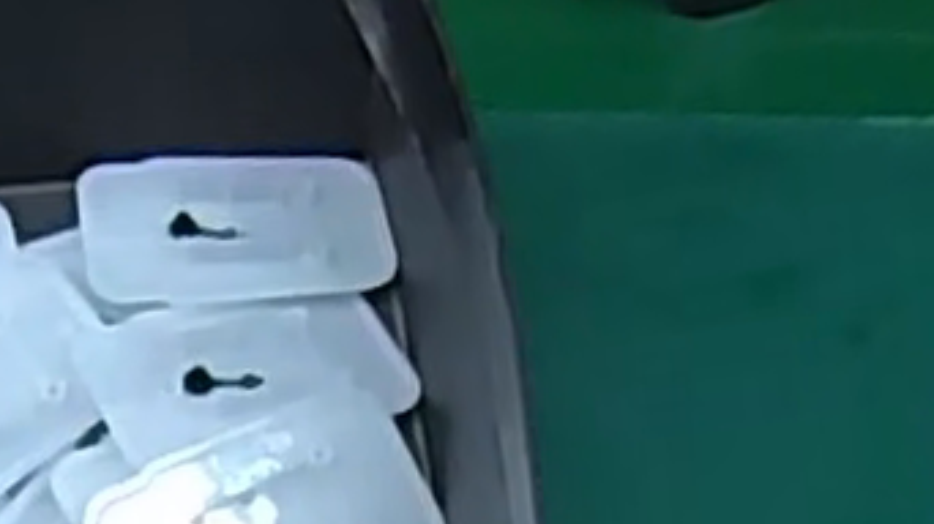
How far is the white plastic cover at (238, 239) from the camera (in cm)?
44.7
